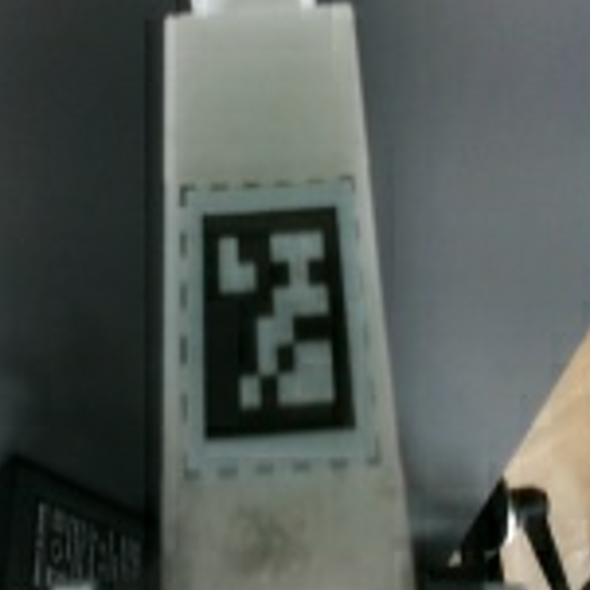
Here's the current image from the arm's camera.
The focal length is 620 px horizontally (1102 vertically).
> Tell me the distance between the camera and point column 435, row 318.
33.6 centimetres.
> How much distance separates the camera from point column 146, row 130?
23.5 centimetres.
> So how far away from us is point column 490, row 76 in this picture?
24.7 centimetres.
> Depth of point column 87, row 529 from the viewer?
38.3 centimetres.
> How far is point column 99, row 326 from where the picture was taken?
29.7 centimetres.
> Work out which of point column 584, row 322 and point column 423, row 119 is closer to the camera.
Point column 423, row 119.
> Determine the distance from point column 87, row 529 to point column 584, row 322.
30.2 centimetres.
> Point column 99, row 326 to point column 146, row 130, how far?
8.6 centimetres.
